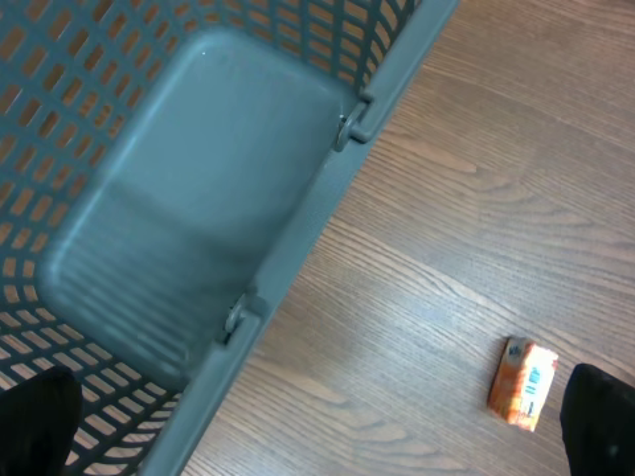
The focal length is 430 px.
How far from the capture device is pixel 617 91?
47.3 centimetres

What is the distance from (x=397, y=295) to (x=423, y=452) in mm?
158

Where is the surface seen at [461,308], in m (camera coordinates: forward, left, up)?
(0.446, -0.148, -0.073)

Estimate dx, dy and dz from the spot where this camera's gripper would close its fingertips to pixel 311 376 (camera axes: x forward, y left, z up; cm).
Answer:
(34.8, 0.4, -10.9)

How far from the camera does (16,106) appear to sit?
34.7 cm

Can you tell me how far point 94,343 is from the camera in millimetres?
437

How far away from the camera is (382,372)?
0.44 metres

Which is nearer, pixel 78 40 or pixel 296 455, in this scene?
pixel 78 40

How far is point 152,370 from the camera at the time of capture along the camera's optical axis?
0.43m

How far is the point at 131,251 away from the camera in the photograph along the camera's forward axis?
0.46 metres

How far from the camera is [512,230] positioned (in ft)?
1.50

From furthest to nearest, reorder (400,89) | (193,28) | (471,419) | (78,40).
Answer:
(193,28), (471,419), (78,40), (400,89)

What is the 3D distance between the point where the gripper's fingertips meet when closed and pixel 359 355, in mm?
362

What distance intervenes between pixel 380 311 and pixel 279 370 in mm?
121

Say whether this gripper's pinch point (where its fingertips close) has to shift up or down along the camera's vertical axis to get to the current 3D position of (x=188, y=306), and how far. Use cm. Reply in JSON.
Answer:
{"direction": "down", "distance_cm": 3.7}

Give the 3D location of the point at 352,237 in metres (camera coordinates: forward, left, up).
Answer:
(0.463, -0.037, 0.001)

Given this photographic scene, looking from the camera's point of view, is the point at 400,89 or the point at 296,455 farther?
the point at 296,455

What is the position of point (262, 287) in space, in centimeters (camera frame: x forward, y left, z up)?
(18.9, 2.4, -2.2)

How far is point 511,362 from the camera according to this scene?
91mm

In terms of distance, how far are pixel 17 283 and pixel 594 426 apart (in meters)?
0.50

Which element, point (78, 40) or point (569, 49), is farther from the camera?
point (569, 49)

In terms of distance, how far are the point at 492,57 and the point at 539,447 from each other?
498 millimetres

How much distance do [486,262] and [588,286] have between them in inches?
4.13

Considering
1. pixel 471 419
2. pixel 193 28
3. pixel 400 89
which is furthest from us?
pixel 193 28

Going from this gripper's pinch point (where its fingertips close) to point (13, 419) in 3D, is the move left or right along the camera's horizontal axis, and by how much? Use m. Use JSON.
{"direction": "left", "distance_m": 0.052}

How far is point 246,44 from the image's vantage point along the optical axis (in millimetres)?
477

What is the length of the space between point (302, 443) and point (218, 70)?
41.0cm
